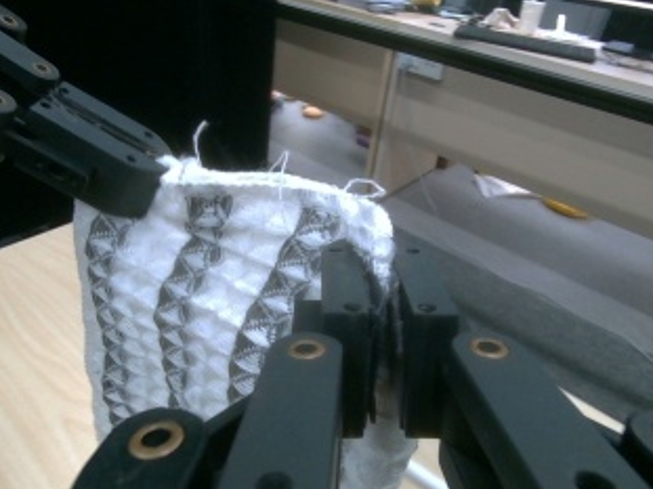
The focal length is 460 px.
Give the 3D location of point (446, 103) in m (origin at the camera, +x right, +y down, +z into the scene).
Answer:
(0.427, -0.502, 1.623)

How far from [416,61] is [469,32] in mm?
224

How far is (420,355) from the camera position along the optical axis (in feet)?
0.248

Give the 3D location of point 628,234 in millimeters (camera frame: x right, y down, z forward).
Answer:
(1347, -47, 2020)

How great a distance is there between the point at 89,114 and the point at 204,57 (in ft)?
4.767

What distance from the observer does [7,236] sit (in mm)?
1261

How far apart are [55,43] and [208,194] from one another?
1283 millimetres

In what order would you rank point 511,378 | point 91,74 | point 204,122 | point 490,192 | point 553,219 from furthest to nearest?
point 490,192 → point 553,219 → point 204,122 → point 91,74 → point 511,378

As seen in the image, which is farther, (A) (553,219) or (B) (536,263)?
(A) (553,219)

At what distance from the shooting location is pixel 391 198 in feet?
6.737

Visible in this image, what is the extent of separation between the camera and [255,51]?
1.432 metres

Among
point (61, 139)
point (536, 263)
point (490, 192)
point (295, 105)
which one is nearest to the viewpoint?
point (61, 139)

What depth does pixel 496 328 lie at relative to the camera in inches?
57.23

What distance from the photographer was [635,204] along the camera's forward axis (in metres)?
1.361

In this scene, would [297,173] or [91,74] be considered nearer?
[91,74]

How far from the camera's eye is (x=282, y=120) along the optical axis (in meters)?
2.612

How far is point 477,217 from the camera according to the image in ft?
6.561

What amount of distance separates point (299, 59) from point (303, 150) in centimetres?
49.6

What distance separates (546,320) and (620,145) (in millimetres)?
585

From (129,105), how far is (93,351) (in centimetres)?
136.8

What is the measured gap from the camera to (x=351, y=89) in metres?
1.834

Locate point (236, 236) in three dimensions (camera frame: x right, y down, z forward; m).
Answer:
(-0.026, -0.002, 0.132)
